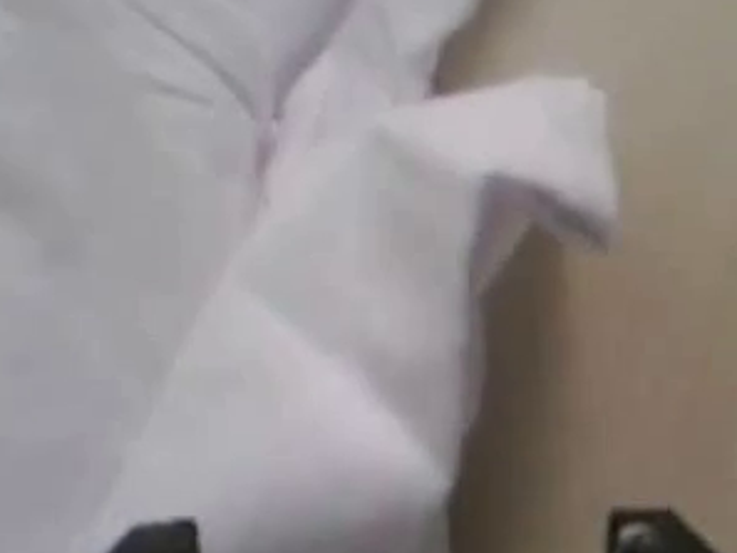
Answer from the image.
> How far back from the lens is the spot at [656, 526]? I need it in meters. Leave out the unit.
0.110
> Can you tell how far the spot at [514, 298] is from the camera? I need it in meters. Leave out the unit.
0.193
> the camera and the spot at [460, 63] more than 0.3 metres apart?
no
> Quick check: how far is the spot at [514, 298] from the spot at [460, 63]? I need it in meters. Leave out the unit.
0.038
> If I'm looking through this camera, how far away is the spot at [686, 412]? I need it in meters. Leave out the unit.
0.184
> distance from camera to the spot at [519, 264]? I need it in meters. Leave out the unit.
0.192
